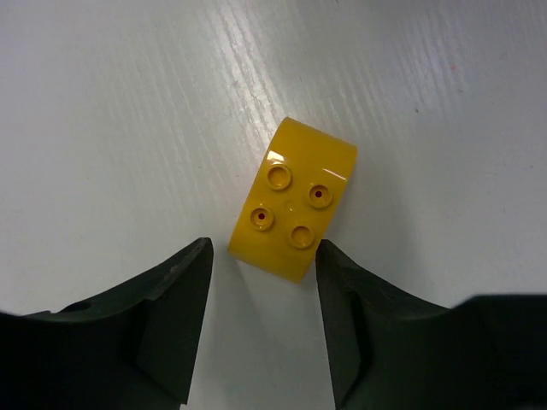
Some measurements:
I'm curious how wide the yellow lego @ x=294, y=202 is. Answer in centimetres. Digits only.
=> 3.2
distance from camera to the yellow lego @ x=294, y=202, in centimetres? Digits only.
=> 12.5
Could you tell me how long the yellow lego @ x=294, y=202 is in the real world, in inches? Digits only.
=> 2.3
